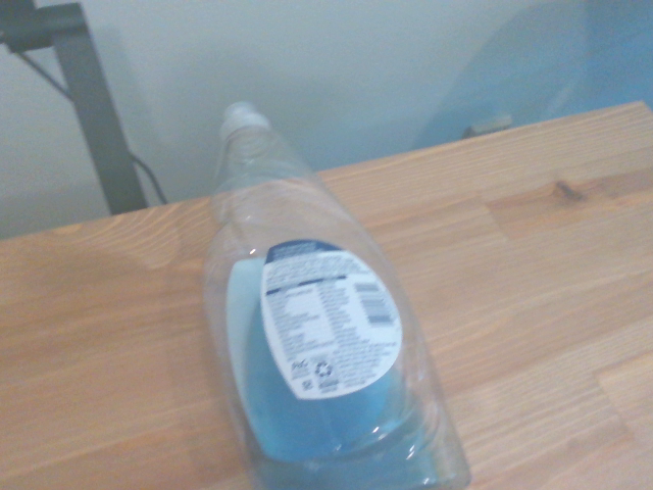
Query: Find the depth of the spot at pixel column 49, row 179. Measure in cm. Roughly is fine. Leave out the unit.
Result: 73
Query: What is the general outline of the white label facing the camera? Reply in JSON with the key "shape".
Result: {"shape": "rounded teardrop"}
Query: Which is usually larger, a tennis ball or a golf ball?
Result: A tennis ball is larger than a golf ball.
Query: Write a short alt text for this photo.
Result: A clear plastic bottle with a little blue liquid stands on a wooden surface near a pale wall.
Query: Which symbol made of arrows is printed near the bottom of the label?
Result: A recycling symbol
